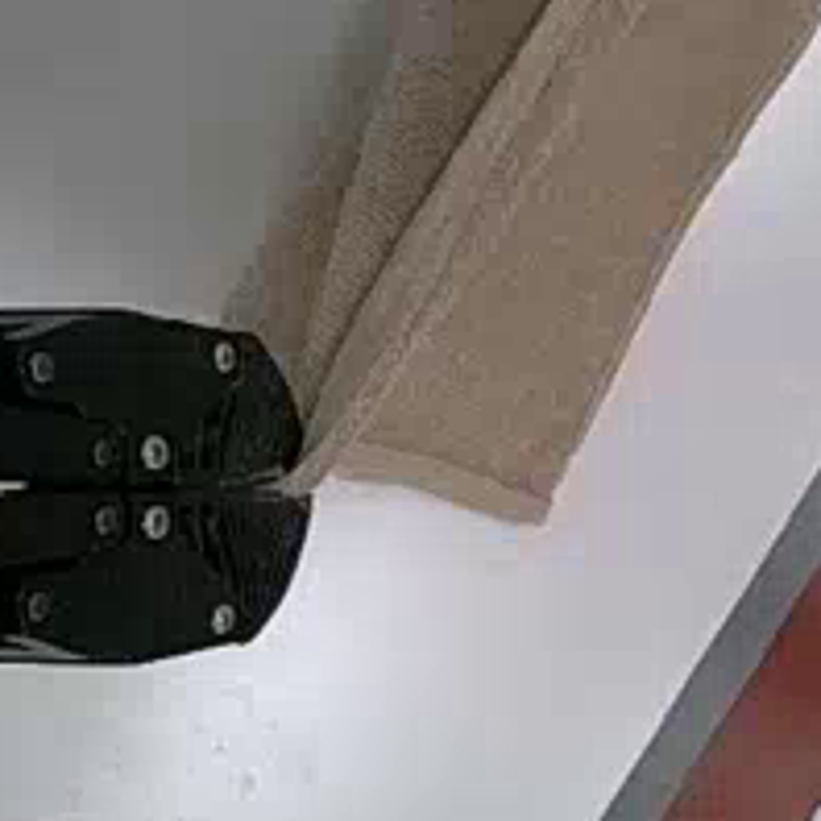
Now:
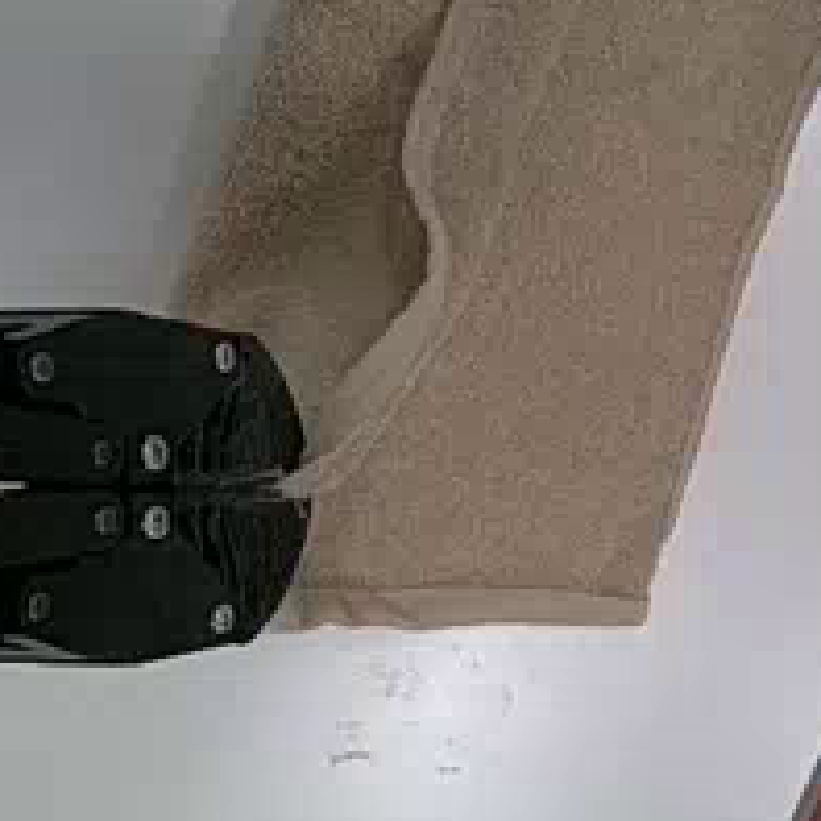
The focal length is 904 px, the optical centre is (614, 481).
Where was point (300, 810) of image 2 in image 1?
out of view
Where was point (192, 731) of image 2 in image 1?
out of view
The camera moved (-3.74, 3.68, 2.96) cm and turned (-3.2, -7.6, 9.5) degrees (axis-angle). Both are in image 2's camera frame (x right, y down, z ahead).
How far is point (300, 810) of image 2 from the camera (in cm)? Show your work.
Match in image 1: out of view, so can't triangulate
Depth ≈ 33.8 cm
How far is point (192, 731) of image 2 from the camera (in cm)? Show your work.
Match in image 1: out of view, so can't triangulate
Depth ≈ 30.2 cm
